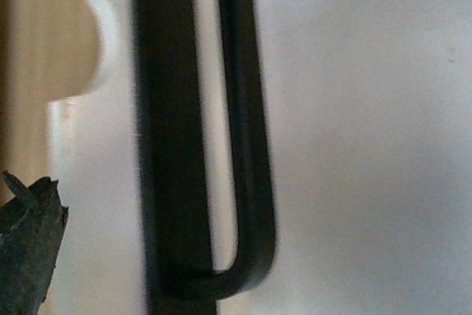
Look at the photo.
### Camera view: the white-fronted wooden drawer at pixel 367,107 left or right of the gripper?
right

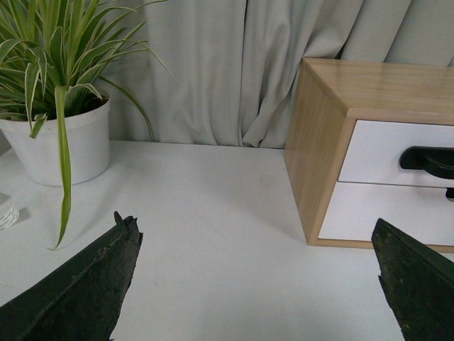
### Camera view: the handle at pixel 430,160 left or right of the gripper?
right

